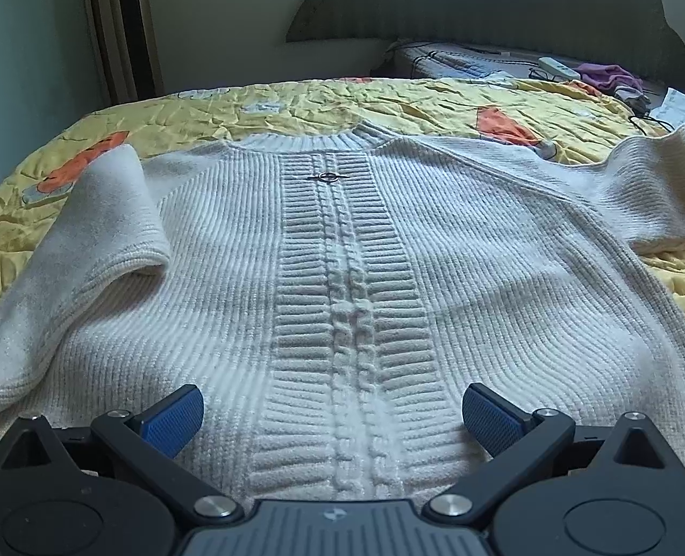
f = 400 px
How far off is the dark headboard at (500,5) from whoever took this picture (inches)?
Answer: That's 49.1 inches.
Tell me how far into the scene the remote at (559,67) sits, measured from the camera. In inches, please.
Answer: Approximately 40.7 inches.
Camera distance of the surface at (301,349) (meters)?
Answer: Roughly 0.215 meters from the viewpoint.
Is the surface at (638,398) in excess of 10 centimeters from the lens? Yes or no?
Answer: yes
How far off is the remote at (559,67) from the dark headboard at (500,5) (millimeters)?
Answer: Roughly 470 millimeters in a straight line.
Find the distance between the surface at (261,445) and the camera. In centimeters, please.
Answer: Around 14.0 centimeters.
